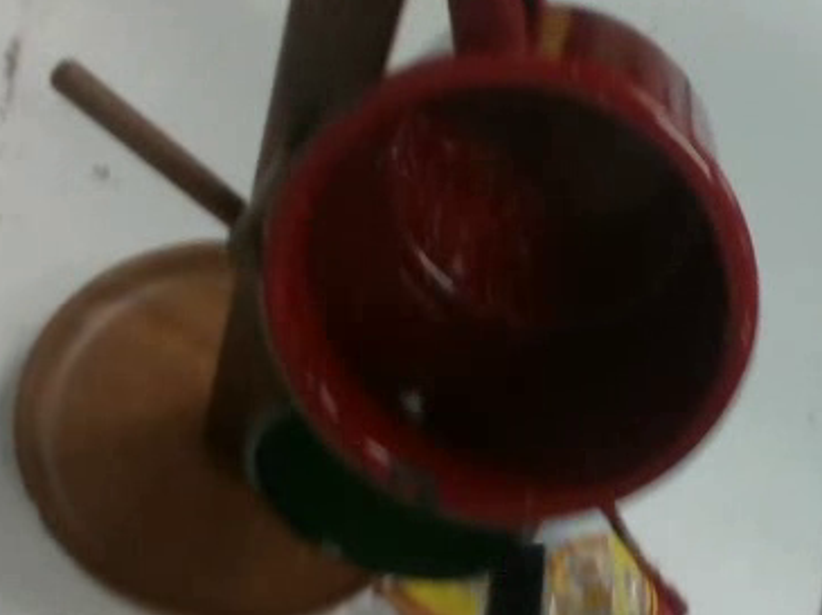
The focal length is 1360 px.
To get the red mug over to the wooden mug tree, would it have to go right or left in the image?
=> left
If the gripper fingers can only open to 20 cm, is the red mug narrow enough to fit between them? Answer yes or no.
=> yes
